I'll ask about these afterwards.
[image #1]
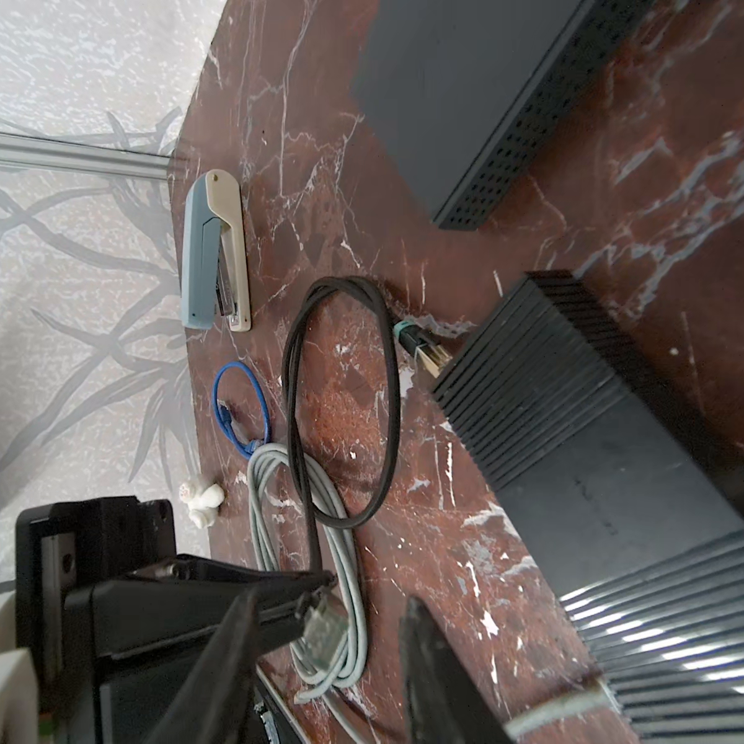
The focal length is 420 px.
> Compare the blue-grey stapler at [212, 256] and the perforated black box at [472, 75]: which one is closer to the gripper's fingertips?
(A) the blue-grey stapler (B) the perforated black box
B
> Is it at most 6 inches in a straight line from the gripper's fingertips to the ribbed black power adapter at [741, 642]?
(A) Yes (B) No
A
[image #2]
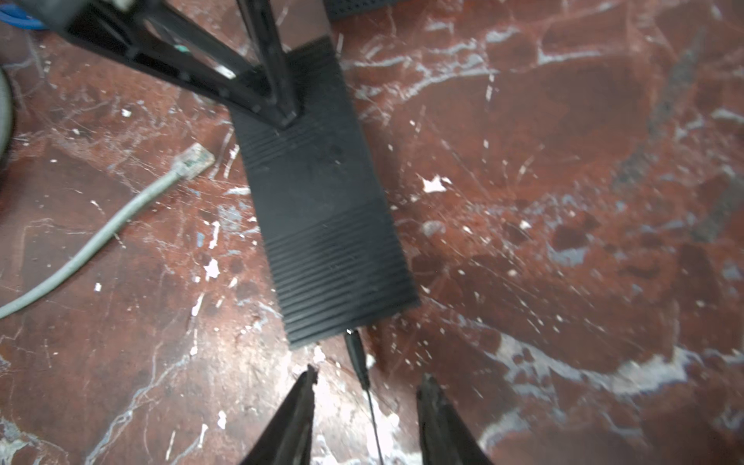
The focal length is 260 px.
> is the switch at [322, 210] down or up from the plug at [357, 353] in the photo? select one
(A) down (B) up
B
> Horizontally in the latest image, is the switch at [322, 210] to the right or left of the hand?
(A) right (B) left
B
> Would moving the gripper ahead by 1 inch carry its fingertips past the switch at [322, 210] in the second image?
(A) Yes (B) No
B
